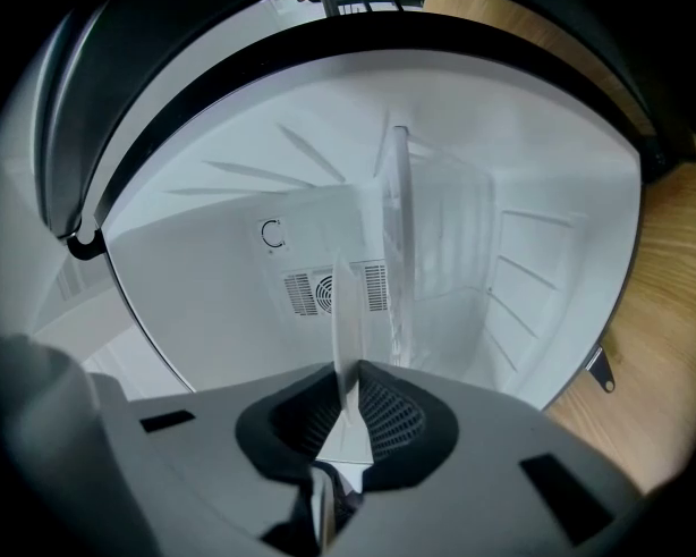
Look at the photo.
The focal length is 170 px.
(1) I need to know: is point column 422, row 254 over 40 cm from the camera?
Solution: no
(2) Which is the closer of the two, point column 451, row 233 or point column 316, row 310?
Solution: point column 451, row 233
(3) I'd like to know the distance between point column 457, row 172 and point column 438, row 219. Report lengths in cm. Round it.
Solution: about 7 cm
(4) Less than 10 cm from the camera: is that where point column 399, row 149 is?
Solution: yes
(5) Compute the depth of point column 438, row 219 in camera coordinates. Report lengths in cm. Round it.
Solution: about 22 cm
